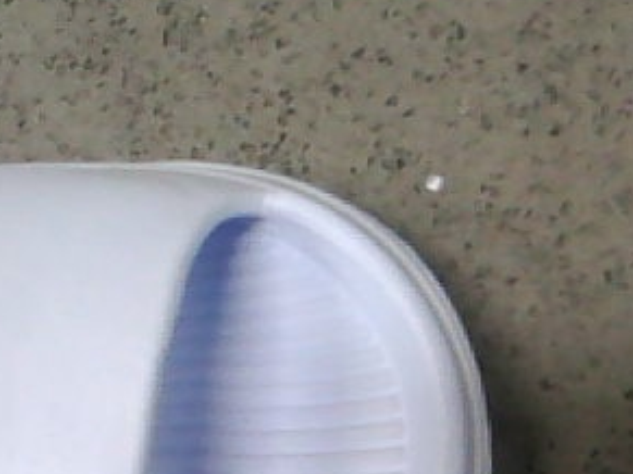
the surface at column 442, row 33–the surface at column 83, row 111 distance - 8.1 cm
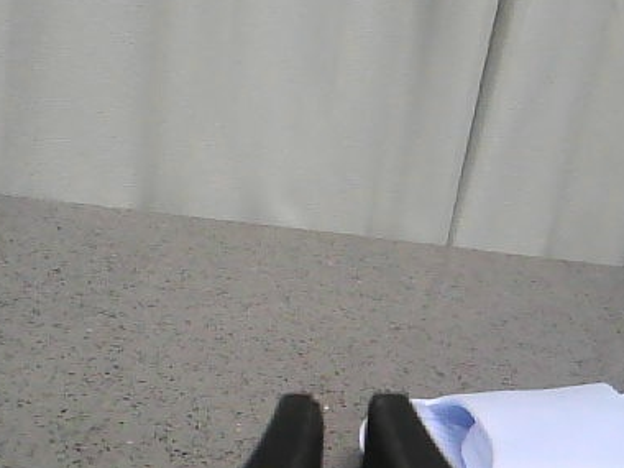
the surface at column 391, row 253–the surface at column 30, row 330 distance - 29.6 cm
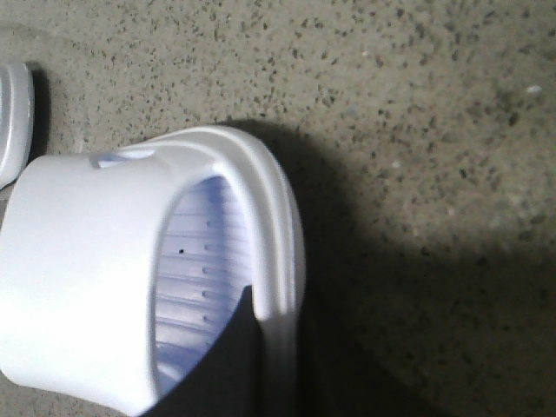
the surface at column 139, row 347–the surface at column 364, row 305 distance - 6.4 cm
